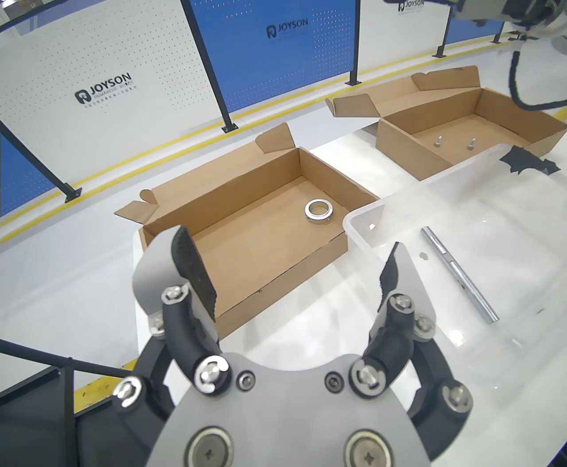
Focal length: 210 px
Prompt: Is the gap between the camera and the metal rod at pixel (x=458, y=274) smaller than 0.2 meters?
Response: Nope

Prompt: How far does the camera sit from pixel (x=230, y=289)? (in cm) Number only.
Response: 32.6

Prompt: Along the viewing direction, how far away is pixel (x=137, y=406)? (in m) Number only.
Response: 0.064

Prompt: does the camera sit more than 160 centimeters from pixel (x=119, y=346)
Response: Nope

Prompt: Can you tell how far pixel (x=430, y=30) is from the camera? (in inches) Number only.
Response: 77.8

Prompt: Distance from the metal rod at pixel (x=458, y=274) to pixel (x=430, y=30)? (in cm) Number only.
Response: 306.0

